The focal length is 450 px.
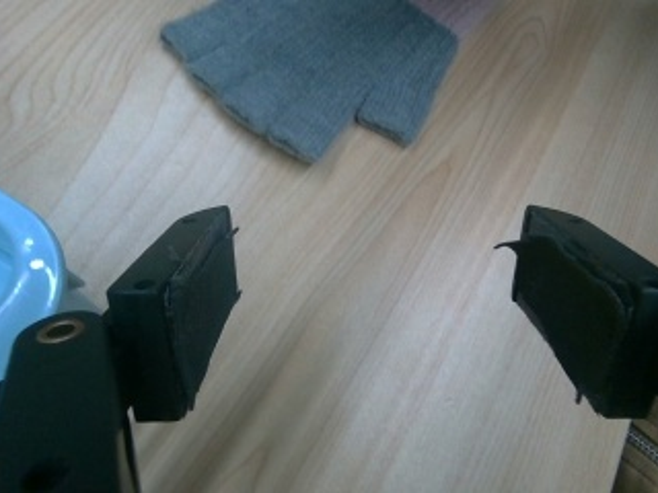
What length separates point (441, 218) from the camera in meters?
0.194

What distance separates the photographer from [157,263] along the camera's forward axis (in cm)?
8.1

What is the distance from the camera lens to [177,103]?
0.192 meters

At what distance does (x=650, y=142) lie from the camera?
0.232m

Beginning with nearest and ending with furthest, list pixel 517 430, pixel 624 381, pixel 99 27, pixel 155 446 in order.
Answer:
pixel 624 381 < pixel 155 446 < pixel 517 430 < pixel 99 27

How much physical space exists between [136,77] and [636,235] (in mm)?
242

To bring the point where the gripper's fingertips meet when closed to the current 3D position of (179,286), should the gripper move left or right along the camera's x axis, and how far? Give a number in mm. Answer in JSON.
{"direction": "left", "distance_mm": 34}

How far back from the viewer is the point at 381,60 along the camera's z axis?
21.1cm

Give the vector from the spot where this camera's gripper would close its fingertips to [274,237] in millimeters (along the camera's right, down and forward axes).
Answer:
(-31, 1, 72)

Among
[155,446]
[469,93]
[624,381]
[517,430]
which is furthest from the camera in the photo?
[469,93]

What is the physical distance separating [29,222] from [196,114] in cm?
11.8

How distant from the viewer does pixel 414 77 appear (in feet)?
0.692

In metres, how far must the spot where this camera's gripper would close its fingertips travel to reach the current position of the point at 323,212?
0.080

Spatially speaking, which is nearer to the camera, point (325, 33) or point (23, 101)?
point (23, 101)

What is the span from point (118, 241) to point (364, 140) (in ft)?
0.360

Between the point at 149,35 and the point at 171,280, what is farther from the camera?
the point at 149,35

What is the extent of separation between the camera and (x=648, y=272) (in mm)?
71

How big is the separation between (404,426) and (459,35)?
0.197 meters

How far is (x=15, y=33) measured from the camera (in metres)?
0.190

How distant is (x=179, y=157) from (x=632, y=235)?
212 mm

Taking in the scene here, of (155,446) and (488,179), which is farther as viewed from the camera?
(488,179)

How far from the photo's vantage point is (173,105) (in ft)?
0.627

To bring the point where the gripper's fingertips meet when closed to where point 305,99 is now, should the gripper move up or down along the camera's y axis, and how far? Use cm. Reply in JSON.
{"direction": "up", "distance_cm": 5.8}

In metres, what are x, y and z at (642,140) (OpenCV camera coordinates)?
(0.168, -0.057, 0.231)

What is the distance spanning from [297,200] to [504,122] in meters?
0.115

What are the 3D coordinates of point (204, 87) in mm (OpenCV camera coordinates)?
(-53, -68, 192)

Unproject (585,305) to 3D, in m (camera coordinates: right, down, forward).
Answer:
(0.046, 0.011, 0.078)
